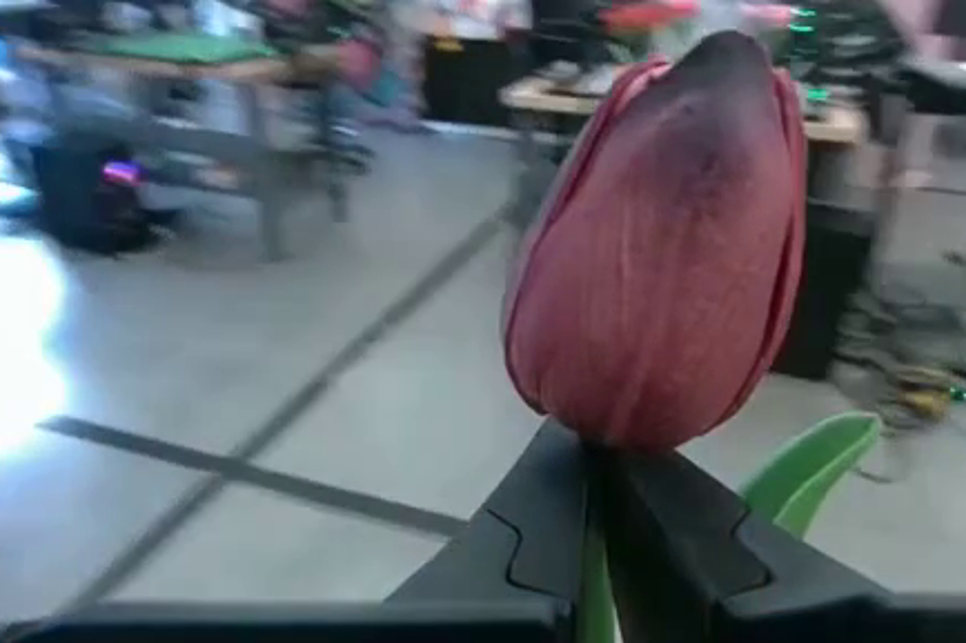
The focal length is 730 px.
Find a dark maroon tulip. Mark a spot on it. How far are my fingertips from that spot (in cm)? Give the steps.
Where the fingertips would meet: at (607, 453), depth ≈ 10.9 cm
Dark maroon tulip: at (653, 292), depth ≈ 8.7 cm
Ahead = object depth − fingertip depth = 8.7 − 10.9 = -2.2 cm
Right of the fingertips ≈ 0.3 cm
Down from the fingertips ≈ -2.3 cm
Straight-line distance = √(ahead² + right² + down²) = √((-2.2)² + 0.3² + (-2.3)²) = 3.2 cm
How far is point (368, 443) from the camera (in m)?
2.218
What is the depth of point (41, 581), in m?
1.730
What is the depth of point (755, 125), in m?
0.085
